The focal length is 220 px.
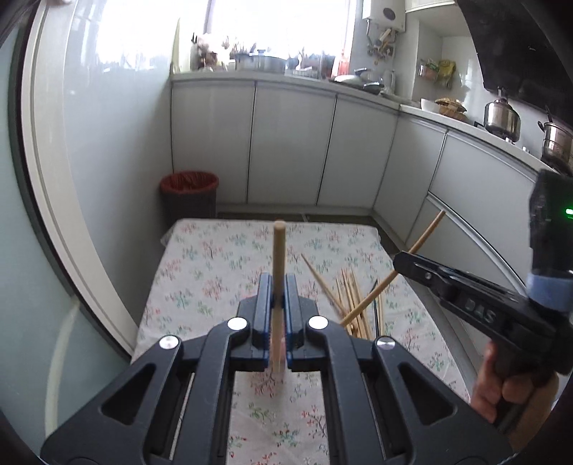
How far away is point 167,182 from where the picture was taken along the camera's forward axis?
0.89 metres

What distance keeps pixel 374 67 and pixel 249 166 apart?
131.2cm

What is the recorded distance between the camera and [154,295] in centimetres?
37.6

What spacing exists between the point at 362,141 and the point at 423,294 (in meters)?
0.86

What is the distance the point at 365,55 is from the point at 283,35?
2.080ft

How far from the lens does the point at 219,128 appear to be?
0.94 m

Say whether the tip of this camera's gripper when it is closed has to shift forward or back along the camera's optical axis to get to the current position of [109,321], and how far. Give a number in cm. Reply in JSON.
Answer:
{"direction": "forward", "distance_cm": 13.4}

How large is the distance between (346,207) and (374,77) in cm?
101.7

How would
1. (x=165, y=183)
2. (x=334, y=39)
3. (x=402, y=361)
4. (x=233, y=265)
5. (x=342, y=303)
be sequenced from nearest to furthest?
(x=402, y=361) < (x=342, y=303) < (x=233, y=265) < (x=165, y=183) < (x=334, y=39)

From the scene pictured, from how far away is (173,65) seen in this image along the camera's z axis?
0.72 metres

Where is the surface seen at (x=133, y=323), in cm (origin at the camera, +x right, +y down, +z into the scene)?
(-30.1, 20.6, 35.8)

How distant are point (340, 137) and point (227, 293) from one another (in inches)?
38.09

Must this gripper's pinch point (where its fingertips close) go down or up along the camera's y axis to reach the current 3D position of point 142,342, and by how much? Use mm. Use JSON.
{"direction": "down", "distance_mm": 167}

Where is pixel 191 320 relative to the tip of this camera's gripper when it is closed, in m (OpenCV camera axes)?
(-0.155, 0.137, 0.220)

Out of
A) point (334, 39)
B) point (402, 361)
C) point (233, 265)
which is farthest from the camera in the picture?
point (334, 39)

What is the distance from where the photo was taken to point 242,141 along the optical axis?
3.265 feet

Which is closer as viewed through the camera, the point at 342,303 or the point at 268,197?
the point at 342,303

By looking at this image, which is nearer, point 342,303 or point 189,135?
point 342,303

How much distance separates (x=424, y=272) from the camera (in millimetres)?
132

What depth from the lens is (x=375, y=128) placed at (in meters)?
1.04

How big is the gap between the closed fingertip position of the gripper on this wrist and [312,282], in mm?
359

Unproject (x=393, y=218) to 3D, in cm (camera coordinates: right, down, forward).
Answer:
(66.7, -4.3, 114.4)

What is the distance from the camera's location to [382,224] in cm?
128.5

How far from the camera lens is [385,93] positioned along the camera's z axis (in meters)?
1.04

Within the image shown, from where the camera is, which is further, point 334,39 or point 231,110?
point 334,39

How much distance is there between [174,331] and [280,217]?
3.232 ft

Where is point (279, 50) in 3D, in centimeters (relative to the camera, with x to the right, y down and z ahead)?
(2.1, -125.8, 122.1)
